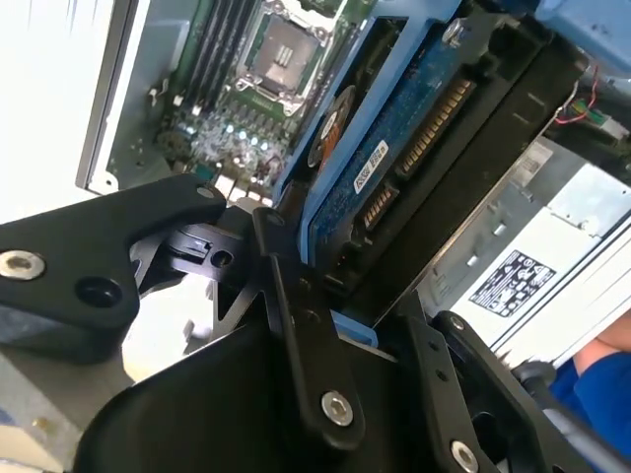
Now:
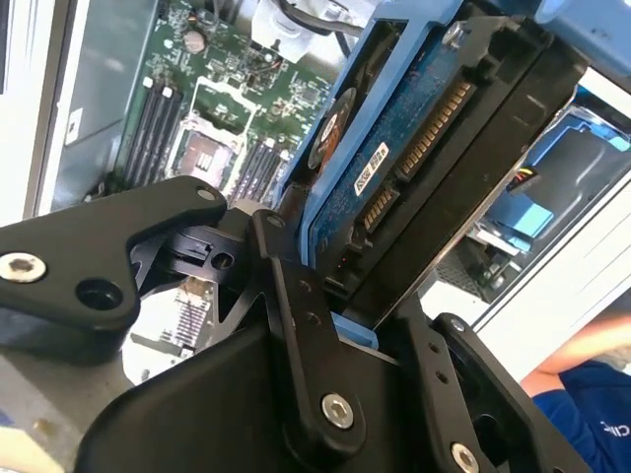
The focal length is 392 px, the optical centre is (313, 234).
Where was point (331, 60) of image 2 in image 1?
out of view
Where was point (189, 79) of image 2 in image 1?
out of view
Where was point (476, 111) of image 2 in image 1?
moved
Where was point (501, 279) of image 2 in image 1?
out of view
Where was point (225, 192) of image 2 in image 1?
[303, 97]
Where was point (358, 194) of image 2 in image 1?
moved
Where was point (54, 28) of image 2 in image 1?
out of view
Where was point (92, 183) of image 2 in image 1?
[158, 74]
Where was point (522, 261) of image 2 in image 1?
out of view
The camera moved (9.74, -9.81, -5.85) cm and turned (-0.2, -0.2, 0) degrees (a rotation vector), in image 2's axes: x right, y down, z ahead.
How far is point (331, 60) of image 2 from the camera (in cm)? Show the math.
In image 1: out of view, so can't triangulate
Estimated depth ≈ 40.9 cm
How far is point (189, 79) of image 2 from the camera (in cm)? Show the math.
In image 1: out of view, so can't triangulate
Estimated depth ≈ 41.4 cm
